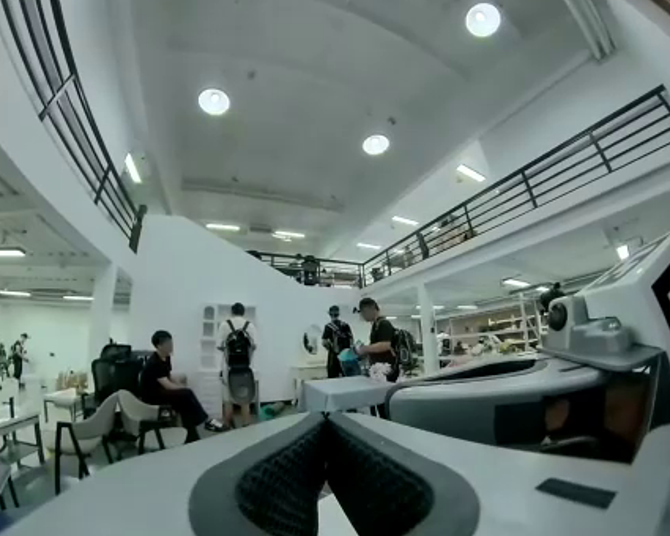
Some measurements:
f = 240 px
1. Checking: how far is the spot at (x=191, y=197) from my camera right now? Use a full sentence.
Along the camera's viewing axis, the spot at (x=191, y=197) is 24.7 feet out.
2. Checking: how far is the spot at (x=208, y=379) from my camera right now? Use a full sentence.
Along the camera's viewing axis, the spot at (x=208, y=379) is 11.6 feet out.
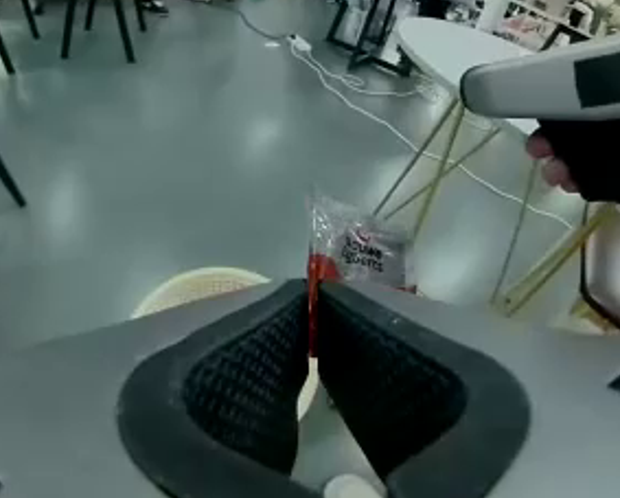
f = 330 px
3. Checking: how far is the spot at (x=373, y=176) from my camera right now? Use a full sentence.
Along the camera's viewing axis, the spot at (x=373, y=176) is 4.4 feet out.
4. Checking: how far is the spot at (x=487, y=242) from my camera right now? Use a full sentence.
Along the camera's viewing axis, the spot at (x=487, y=242) is 4.1 feet out.
